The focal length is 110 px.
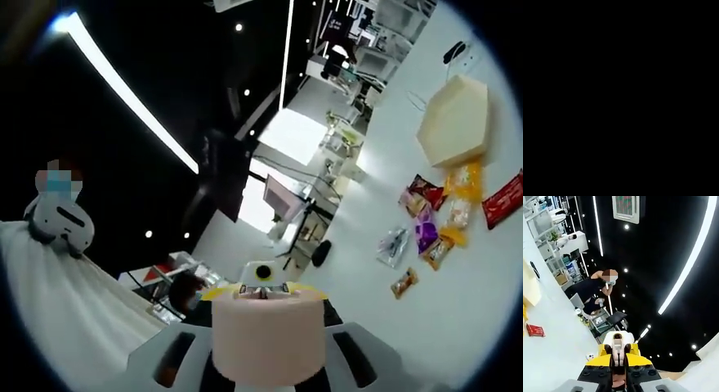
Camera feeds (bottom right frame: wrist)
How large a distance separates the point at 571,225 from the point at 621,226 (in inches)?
142.28

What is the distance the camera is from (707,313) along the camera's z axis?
1.806 m

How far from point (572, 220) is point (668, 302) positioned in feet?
19.482

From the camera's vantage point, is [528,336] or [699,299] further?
[699,299]

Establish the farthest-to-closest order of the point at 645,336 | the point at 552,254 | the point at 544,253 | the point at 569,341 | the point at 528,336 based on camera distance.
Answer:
1. the point at 645,336
2. the point at 552,254
3. the point at 544,253
4. the point at 569,341
5. the point at 528,336

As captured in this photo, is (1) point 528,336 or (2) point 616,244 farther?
(2) point 616,244

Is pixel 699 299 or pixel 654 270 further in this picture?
pixel 654 270

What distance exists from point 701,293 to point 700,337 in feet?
4.392

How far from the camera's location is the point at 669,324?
10.272ft

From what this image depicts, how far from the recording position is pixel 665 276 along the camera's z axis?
2.527 m

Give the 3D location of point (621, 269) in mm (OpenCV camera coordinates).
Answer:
(13, -951, 3990)

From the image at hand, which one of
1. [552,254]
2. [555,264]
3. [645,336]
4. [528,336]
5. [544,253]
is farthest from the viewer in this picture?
[645,336]

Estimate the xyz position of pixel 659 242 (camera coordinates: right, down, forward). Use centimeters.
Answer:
(88.0, -119.4, 212.3)

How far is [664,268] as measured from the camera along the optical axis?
95.06 inches

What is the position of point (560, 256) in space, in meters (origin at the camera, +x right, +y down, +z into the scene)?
(-1.695, -1.094, 2.545)

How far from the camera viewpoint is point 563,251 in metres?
3.787

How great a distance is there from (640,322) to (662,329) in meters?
1.318

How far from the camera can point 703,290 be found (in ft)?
5.706

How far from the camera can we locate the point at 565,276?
366.9cm

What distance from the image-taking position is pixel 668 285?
2570mm

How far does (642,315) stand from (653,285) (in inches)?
65.88

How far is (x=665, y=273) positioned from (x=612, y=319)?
1704 mm

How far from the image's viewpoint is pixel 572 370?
0.299 m
